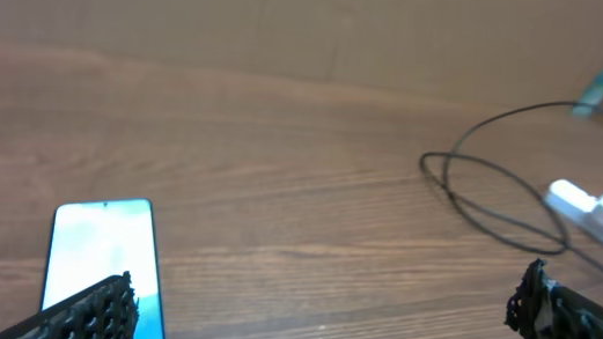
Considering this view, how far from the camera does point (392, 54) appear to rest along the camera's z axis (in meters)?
0.683

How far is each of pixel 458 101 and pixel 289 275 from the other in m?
0.611

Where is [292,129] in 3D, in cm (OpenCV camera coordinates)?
(-1.2, -5.6, 51.8)

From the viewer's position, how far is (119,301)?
0.086 metres

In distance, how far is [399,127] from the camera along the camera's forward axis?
23.90 inches

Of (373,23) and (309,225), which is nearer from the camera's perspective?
(309,225)

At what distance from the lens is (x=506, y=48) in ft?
2.447

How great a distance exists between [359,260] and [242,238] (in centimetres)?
11.4

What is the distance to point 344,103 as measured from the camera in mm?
624

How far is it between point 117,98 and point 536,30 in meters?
0.779

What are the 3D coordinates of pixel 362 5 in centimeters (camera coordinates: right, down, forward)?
(10.1, -27.0, 61.0)

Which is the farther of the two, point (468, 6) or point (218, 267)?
point (468, 6)

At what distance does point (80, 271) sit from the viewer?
10.95 inches

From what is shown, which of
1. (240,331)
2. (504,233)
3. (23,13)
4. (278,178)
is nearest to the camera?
(240,331)

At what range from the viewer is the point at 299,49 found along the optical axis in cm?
62.8

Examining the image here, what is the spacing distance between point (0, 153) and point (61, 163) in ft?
0.170

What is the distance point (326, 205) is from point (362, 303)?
120 mm

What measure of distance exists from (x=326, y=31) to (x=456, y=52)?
278 mm

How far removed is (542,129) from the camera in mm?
784

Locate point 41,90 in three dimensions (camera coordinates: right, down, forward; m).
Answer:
(-0.303, -0.092, 0.443)

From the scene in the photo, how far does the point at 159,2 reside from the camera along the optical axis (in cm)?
52.9

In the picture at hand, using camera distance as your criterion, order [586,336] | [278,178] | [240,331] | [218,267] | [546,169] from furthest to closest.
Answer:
1. [546,169]
2. [278,178]
3. [218,267]
4. [240,331]
5. [586,336]

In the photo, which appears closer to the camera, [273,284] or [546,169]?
[273,284]
